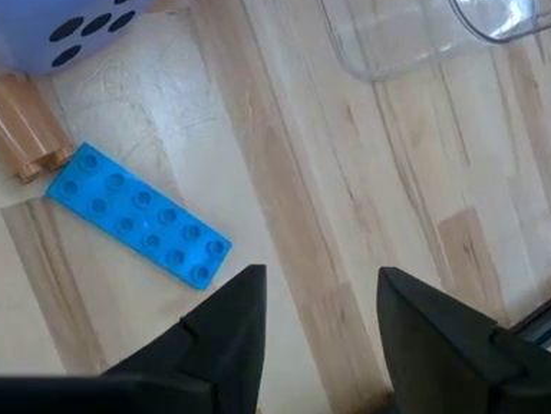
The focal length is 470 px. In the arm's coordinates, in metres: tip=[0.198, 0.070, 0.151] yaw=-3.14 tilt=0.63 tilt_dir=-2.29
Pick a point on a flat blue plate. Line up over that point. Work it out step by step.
Flat blue plate: pixel (138, 217)
Where the gripper would land: (174, 264)
Gap right in the picture ~ -0.019 m
Gap up in the picture ~ 0.024 m
Picture right, in the arm's axes = (cos(yaw), sin(yaw)) = (cos(-3.14), sin(-3.14)) = (-1.000, -0.002)
Picture up, in the arm's axes = (-sin(yaw), cos(yaw)) = (0.002, -1.000)
Move = gap right * picture right + gap up * picture up = -0.019 * (-1.000, -0.002) + 0.024 * (0.002, -1.000) = (0.019, -0.024) m
Goal = tip + move = (0.198, 0.070) + (0.019, -0.024) = (0.217, 0.046) m
Length of the move = sqrt(0.019**2 + (-0.024)**2) = 0.031 m
Lined up before the move (within 0.02 m)? 0.031 >= 0.02, so no
